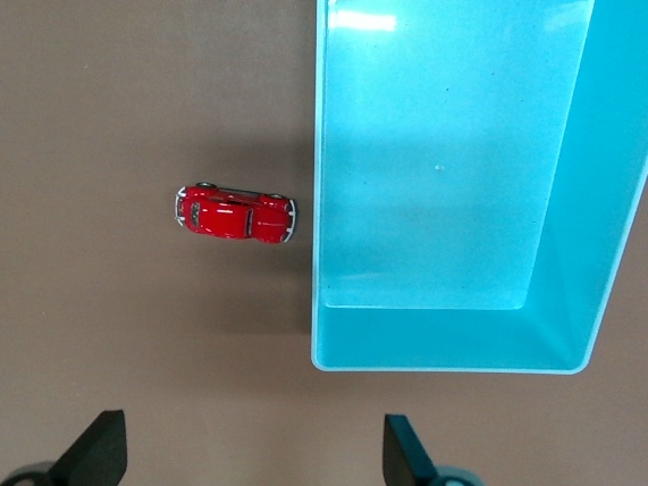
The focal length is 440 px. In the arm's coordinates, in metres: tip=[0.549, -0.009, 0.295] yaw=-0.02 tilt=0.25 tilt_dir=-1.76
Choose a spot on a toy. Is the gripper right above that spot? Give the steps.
Toy: at (228, 212)
Spot straight below the gripper: (285, 227)
Offset right in the picture: about -0.050 m
Offset up in the picture: about 0.017 m
Picture right, in the arm's axes = (cos(yaw), sin(yaw)) = (cos(-0.02), sin(-0.02)) = (1.000, -0.020)
Picture up, in the arm's axes = (-sin(yaw), cos(yaw)) = (0.020, 1.000)
Move = offset right * picture right + offset up * picture up = -0.050 * (1.000, -0.020) + 0.017 * (0.020, 1.000) = (-0.050, 0.018) m
Goal = tip + move = (0.549, -0.009) + (-0.050, 0.018) = (0.499, 0.009) m
Distance to move = sqrt((-0.050)^2 + 0.018^2) = 0.053 m
Lined up (within 0.02 m)? 0.053 >= 0.02, so no
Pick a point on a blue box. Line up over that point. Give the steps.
Blue box: at (482, 116)
Spot straight below the gripper: (285, 227)
Offset right in the picture: about 0.180 m
Offset up in the picture: about 0.098 m
Picture right, in the arm's axes = (cos(yaw), sin(yaw)) = (cos(-0.02), sin(-0.02)) = (1.000, -0.020)
Picture up, in the arm's axes = (-sin(yaw), cos(yaw)) = (0.020, 1.000)
Move = offset right * picture right + offset up * picture up = 0.180 * (1.000, -0.020) + 0.098 * (0.020, 1.000) = (0.182, 0.094) m
Goal = tip + move = (0.549, -0.009) + (0.182, 0.094) = (0.731, 0.085) m
Distance to move = sqrt(0.182^2 + 0.094^2) = 0.205 m
Already lined up (within 0.02 m)? 0.205 >= 0.02, so no
